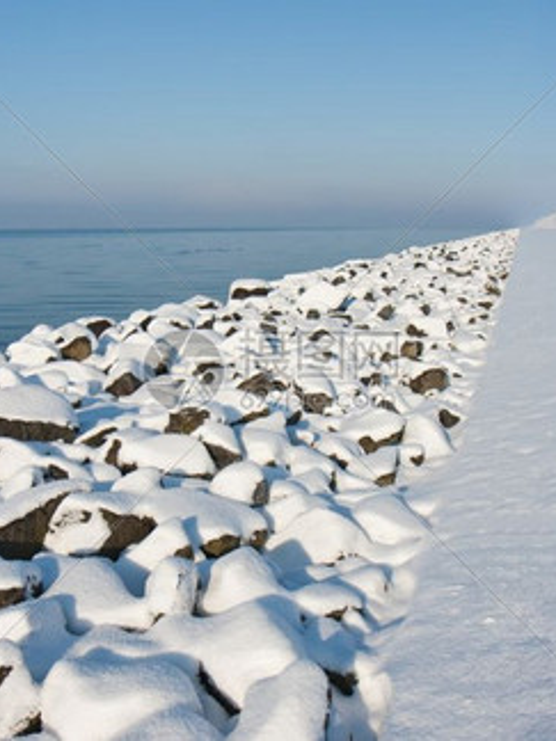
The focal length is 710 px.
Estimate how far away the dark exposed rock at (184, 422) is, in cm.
551.6
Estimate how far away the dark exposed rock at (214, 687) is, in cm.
254.3
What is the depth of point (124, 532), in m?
3.689
